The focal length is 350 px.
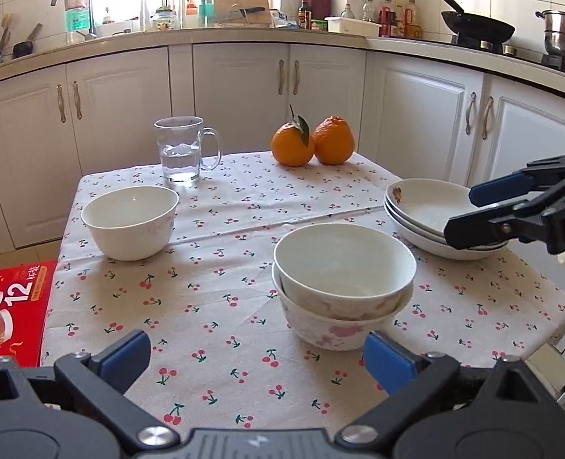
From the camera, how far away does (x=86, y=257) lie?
35.2 cm

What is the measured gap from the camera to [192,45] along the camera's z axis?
3.571ft

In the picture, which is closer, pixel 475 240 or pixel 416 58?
pixel 475 240

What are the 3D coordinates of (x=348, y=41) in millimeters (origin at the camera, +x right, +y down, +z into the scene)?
(284, -784, 1272)

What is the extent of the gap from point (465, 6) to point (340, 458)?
73.96 inches

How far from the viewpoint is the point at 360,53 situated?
53.47 inches

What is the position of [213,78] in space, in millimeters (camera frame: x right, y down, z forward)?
(-245, -564, 1183)

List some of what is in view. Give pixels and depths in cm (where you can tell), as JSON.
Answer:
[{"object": "stacked bowls", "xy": [343, 286]}, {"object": "tablecloth", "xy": [243, 238], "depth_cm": 40.5}]

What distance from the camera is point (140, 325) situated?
27.3 centimetres

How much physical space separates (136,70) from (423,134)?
3.486ft

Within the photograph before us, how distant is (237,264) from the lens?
0.360 metres

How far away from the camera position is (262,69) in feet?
4.067

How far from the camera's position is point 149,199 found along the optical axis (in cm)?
39.5

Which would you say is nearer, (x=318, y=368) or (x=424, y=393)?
(x=424, y=393)

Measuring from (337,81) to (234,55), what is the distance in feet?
1.524

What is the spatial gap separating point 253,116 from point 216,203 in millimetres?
941

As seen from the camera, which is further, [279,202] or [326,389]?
[279,202]

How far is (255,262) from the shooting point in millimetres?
366
